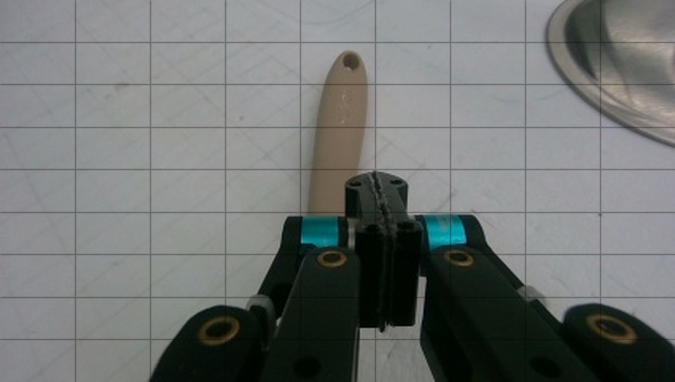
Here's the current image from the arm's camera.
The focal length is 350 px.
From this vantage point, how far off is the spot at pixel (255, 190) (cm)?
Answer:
Estimated at 16 cm.
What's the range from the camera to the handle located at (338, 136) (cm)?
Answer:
The camera is 16 cm from the handle located at (338, 136).
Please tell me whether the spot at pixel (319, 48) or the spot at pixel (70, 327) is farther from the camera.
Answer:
The spot at pixel (319, 48) is further away.
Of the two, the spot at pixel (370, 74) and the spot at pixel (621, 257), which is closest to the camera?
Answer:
Looks like the spot at pixel (621, 257).
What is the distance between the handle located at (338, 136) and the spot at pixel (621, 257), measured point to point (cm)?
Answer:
That's roughly 13 cm.
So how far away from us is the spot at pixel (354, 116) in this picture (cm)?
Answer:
The camera is 17 cm from the spot at pixel (354, 116).
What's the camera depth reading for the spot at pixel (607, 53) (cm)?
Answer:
19 cm from the camera.
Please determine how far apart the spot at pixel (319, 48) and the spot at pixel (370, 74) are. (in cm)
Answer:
Approximately 4 cm.
